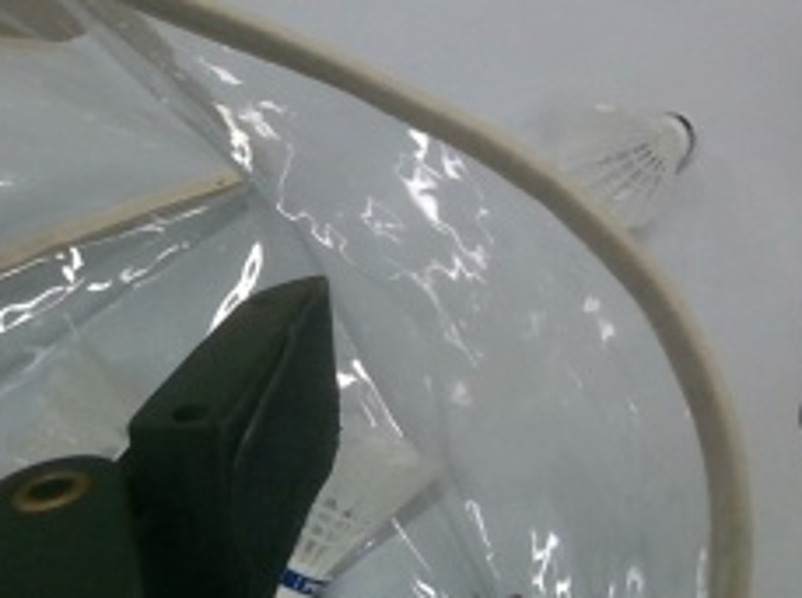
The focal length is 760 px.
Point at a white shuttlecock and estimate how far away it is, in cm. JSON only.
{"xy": [625, 148], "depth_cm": 41.1}
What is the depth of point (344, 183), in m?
0.361
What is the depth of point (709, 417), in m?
0.127
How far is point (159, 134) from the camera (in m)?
0.346
